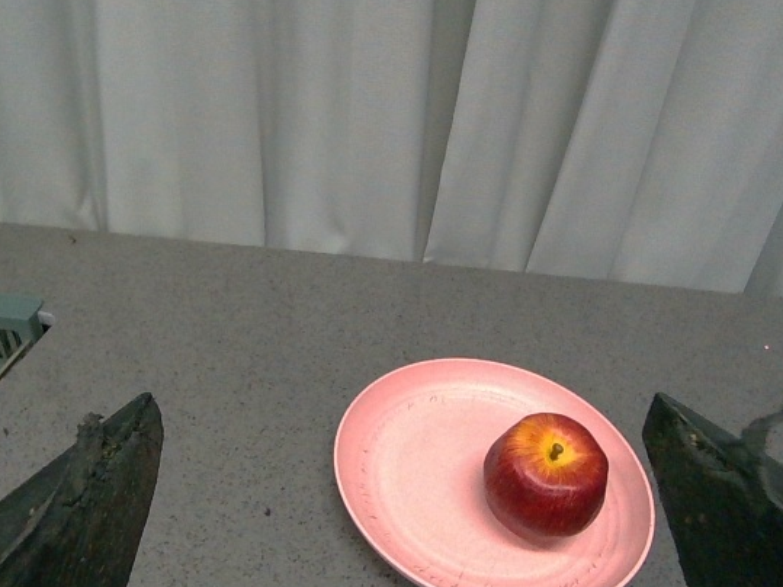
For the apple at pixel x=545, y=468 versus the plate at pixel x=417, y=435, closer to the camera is the apple.
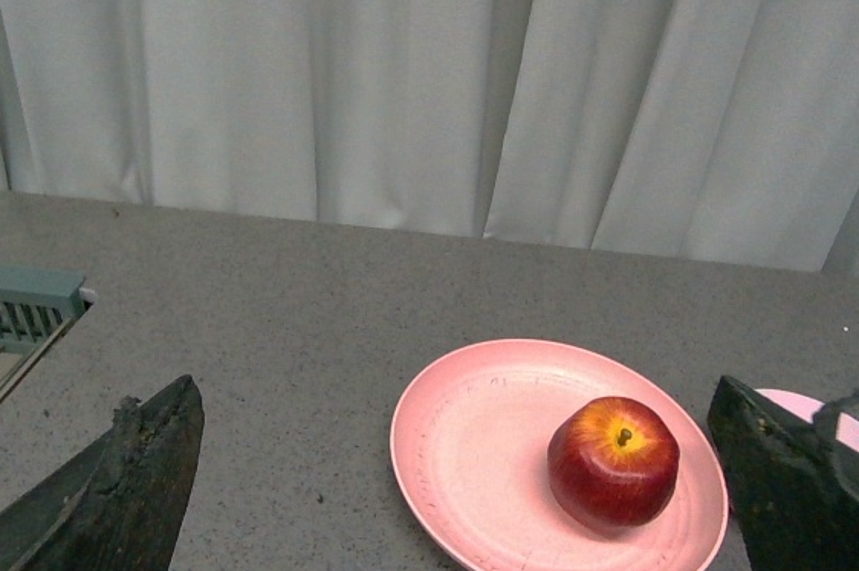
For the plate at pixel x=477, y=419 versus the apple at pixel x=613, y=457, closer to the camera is the apple.
